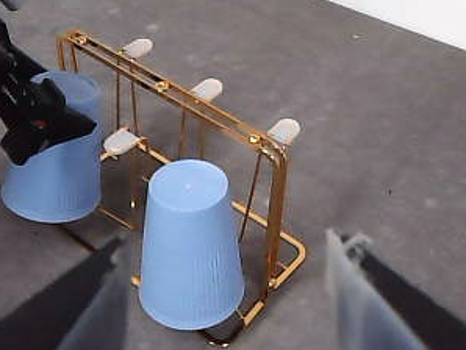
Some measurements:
- the ribbed blue cup seen at [189, 269] width, estimated: 3 inches.
- length of the ribbed blue cup seen at [189, 269]: 5 inches.
- Distance (the gold cup rack seen at [75, 42], the ribbed blue cup seen at [189, 269]): 8 inches.
